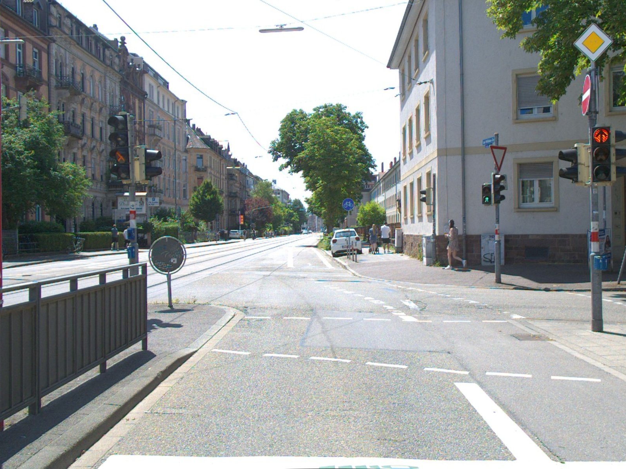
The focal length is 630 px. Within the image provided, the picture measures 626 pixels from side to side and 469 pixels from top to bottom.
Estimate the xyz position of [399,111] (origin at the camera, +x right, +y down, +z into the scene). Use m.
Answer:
(4.81, -6.55, 34.93)

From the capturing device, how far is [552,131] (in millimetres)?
21637

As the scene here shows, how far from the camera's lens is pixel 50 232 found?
46.8m

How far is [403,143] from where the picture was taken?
33.8 meters

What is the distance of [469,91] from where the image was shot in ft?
74.5

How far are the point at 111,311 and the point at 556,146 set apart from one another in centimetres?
1877

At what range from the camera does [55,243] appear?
130 feet

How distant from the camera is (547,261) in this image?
71.2 ft

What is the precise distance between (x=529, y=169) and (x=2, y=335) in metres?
20.5

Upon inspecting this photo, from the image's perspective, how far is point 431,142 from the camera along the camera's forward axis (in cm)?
2430

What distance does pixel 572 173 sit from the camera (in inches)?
380

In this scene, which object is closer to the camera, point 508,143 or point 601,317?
point 601,317

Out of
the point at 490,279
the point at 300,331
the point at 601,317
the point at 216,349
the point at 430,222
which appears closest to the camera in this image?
the point at 216,349

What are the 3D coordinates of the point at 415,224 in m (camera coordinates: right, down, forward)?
(4.84, -0.42, 29.69)

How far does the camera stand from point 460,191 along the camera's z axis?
22872mm

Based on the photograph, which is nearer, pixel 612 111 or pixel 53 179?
pixel 612 111

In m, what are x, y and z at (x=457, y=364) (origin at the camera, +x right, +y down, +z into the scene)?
(1.72, 1.47, 7.46)

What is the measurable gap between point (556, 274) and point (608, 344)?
1097cm

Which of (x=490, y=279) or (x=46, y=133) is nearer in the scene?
(x=490, y=279)

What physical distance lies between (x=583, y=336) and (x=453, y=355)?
260cm

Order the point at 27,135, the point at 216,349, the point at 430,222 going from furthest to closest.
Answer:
the point at 27,135 > the point at 430,222 > the point at 216,349

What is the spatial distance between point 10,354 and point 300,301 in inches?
349

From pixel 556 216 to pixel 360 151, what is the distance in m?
43.3
